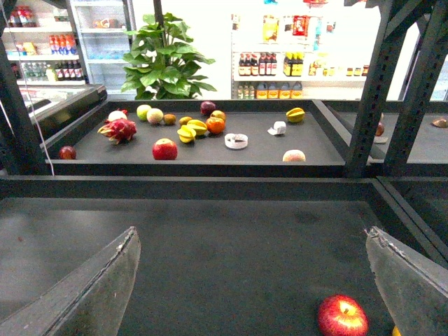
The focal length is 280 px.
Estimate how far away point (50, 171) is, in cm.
92.1
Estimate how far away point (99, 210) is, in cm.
80.9
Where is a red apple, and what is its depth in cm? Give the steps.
Position in the image: (342, 317)
Opposite edges: (318, 314), (365, 314)
Span in the image = 365 - 318 = 47 px
Physical span ≈ 7.8 cm
Distance from the camera = focal length * physical span / span in the image = 280 * 7.8 / 47 = 46.5 cm
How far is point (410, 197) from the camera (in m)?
0.828
